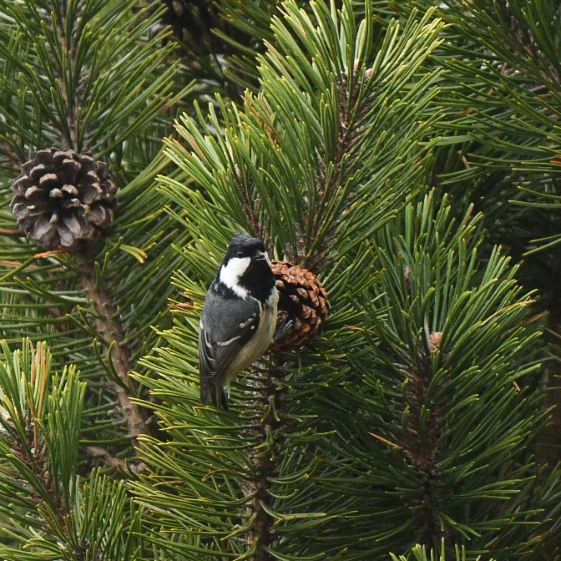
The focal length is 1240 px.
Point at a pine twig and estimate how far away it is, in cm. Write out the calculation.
Position in the image: (118, 351)
Edges: (86, 257), (137, 445)
Size in the image = sqrt((137 - 86)^2 + (445 - 257)^2) = 195 px
True size ≈ 12.8 cm
Distance = focal length * true size / size in the image = 1240 * 12.8 / 195 = 81.4 cm
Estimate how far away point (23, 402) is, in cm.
68.5
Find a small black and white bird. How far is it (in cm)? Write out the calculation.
Position in the image: (235, 318)
Edges: (214, 404), (255, 239)
Size in the image = sqrt((255 - 214)^2 + (404 - 239)^2) = 170 px
True size ≈ 9.7 cm
Distance = focal length * true size / size in the image = 1240 * 9.7 / 170 = 70.8 cm
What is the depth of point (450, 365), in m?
0.69
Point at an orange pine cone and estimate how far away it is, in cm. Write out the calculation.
Position in the image: (299, 305)
Edges: (297, 265), (301, 345)
Size in the image = sqrt((301 - 297)^2 + (345 - 265)^2) = 80 px
True size ≈ 4.3 cm
Distance = focal length * true size / size in the image = 1240 * 4.3 / 80 = 66.7 cm
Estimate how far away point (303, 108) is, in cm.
67.5
